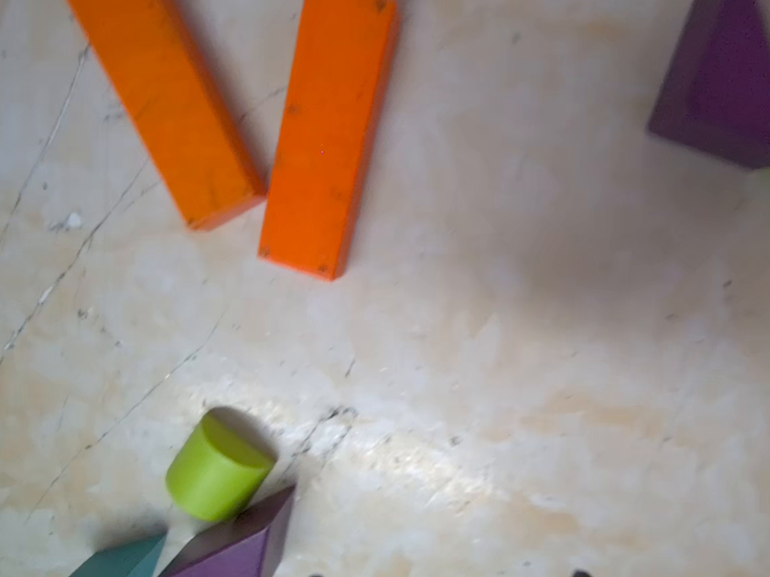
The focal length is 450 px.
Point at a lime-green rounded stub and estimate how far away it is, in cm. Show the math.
Position in the image: (218, 470)
Edges: (180, 450), (250, 498)
Size in pixels = √((250 - 180)² + (498 - 450)²) = 85 px
Real size ≈ 3.4 cm
Depth = focal length × real size / size in pixels = 450 × 3.4 / 85 = 18.0 cm
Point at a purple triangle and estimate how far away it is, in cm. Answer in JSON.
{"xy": [721, 111], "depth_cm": 14.0}
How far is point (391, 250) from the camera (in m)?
0.180
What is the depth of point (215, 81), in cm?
17.0
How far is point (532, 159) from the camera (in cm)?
17.2
